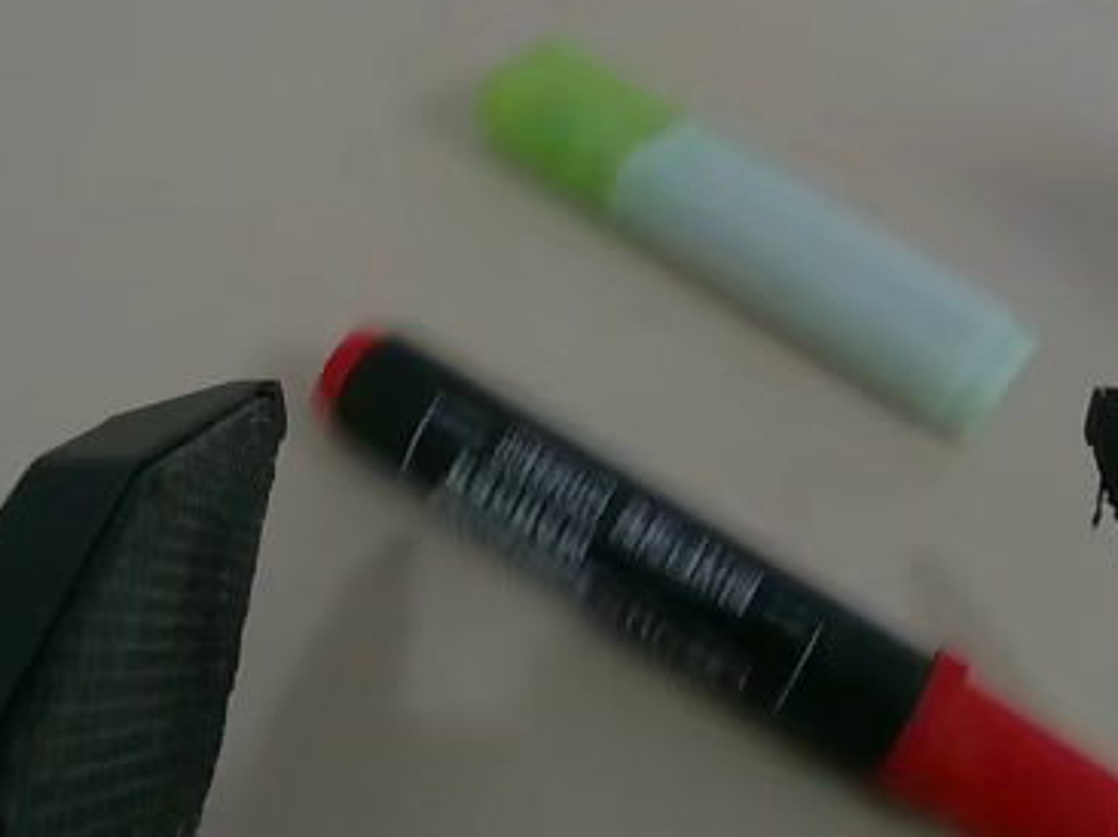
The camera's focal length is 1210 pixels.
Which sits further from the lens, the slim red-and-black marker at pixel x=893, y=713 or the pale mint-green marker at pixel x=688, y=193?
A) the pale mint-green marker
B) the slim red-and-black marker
A)
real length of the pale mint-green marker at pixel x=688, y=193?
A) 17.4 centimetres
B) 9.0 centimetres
B)
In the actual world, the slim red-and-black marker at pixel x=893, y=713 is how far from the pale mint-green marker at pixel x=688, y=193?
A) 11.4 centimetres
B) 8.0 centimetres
B)
